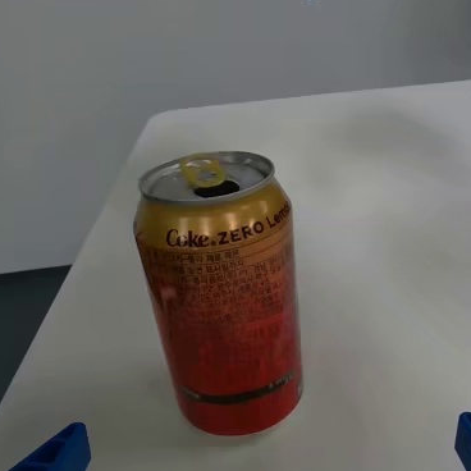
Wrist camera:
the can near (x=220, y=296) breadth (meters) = 0.06
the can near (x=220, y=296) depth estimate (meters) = 0.20
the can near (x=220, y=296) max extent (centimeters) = 13
